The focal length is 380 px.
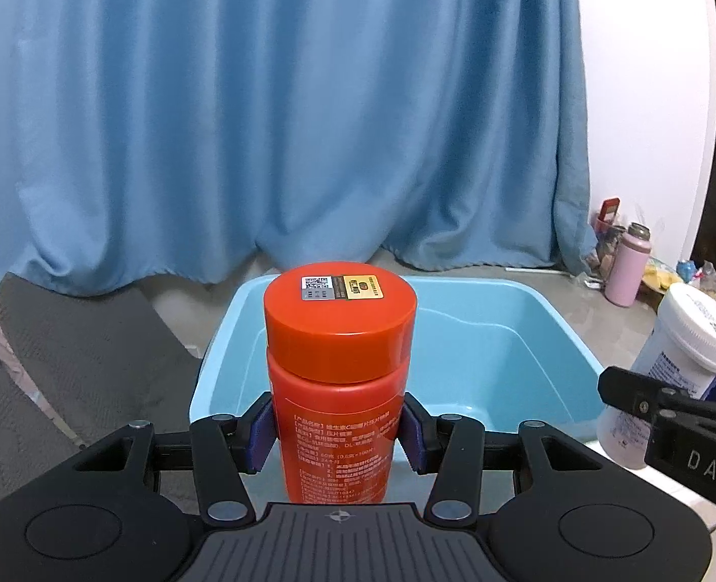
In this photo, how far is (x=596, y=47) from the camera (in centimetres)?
65.0

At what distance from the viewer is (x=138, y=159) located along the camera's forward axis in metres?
0.671

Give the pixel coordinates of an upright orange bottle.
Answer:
[341, 380]

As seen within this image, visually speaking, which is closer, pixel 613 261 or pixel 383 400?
pixel 383 400

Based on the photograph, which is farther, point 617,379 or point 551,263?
point 551,263

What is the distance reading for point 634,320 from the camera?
666 millimetres

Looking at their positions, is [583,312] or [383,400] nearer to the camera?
[383,400]

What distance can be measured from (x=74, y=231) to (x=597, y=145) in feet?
3.989

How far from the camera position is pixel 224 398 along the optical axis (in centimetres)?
25.2

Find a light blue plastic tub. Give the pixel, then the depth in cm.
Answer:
(508, 344), 40.3 cm

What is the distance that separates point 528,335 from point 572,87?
0.620m

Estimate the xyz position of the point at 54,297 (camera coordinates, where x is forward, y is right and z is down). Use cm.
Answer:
(56.8, -59.0, 0.4)

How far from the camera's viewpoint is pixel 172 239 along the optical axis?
78.6 centimetres

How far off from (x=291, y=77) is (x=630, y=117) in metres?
0.851

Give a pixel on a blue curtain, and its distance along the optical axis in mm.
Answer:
(270,121), 726 mm

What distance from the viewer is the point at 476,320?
0.405 m

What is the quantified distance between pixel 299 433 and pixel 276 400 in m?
0.012

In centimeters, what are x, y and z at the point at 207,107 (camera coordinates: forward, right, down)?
(64.9, -29.3, -36.9)

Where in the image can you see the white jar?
[685,354]

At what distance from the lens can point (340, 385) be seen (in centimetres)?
9.8

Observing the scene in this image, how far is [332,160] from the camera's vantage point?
721 mm
